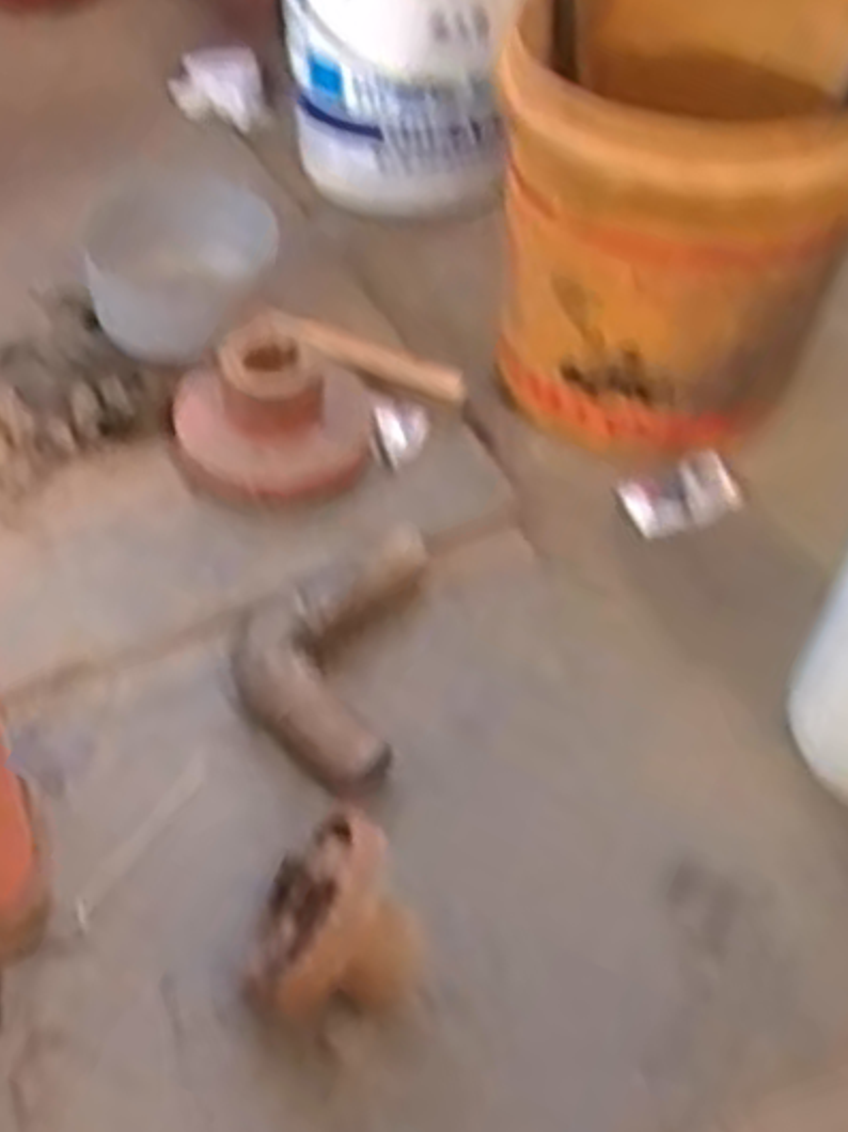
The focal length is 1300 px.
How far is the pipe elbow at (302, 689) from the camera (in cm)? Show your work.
Edges: (402, 532), (345, 800)
Real size ≈ 19.4 cm
Apparent size = √((402 - 345)² + (800 - 532)²) = 274 px
Distance from the camera = focal length × real size / apparent size = 1300 × 19.4 / 274 = 92.0 cm
